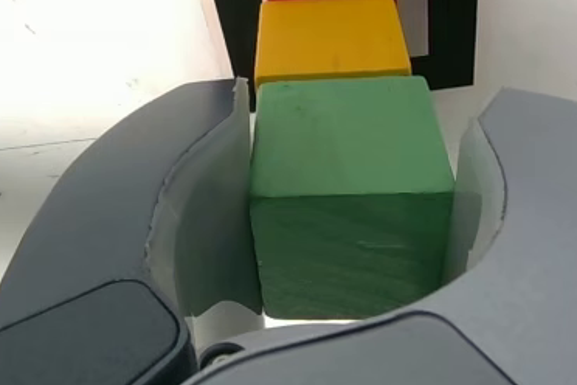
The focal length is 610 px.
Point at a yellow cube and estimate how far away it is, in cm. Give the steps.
Position in the image: (340, 36)
Endpoints: (258, 45), (401, 33)
Size in pixels = √((401 - 258)² + (45 - 33)²) = 144 px
Real size ≈ 3.9 cm
Depth = focal length · real size / size in pixels = 610 · 3.9 / 144 = 16.5 cm
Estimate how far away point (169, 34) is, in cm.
24.3
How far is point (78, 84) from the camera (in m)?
0.26
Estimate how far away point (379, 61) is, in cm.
15.1
